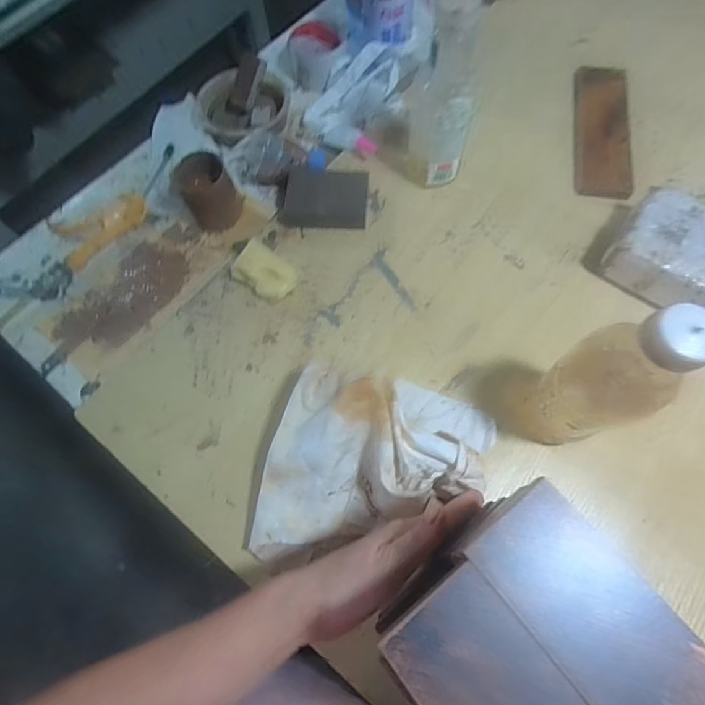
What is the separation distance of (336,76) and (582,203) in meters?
0.375

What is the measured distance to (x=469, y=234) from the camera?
0.542m

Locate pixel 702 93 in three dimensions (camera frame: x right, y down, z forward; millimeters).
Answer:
(480, -355, 624)

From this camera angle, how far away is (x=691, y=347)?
10.39 inches

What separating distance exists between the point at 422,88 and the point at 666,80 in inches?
16.06

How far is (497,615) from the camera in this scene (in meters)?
0.220

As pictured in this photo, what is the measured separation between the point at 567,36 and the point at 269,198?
49.2 centimetres

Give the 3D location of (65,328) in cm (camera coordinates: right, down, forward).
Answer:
(-32.5, -2.8, 51.5)

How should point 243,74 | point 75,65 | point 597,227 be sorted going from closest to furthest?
point 597,227, point 243,74, point 75,65

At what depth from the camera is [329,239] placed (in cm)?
54.9

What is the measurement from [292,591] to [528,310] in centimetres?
37.2

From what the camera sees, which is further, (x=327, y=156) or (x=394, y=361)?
(x=327, y=156)

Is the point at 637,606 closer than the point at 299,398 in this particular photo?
Yes

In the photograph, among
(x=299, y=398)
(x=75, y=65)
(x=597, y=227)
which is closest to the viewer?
(x=299, y=398)

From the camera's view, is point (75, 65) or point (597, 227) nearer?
point (597, 227)

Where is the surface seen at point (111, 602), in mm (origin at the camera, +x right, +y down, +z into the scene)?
(-670, 694, 1264)

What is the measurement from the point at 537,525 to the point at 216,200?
1.554 feet

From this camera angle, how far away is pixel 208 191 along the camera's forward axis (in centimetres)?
51.8

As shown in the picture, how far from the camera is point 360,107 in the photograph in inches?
24.18

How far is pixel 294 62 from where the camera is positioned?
64.4cm

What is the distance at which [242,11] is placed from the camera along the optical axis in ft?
4.889

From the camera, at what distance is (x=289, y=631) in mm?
294

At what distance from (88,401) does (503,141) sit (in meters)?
0.586
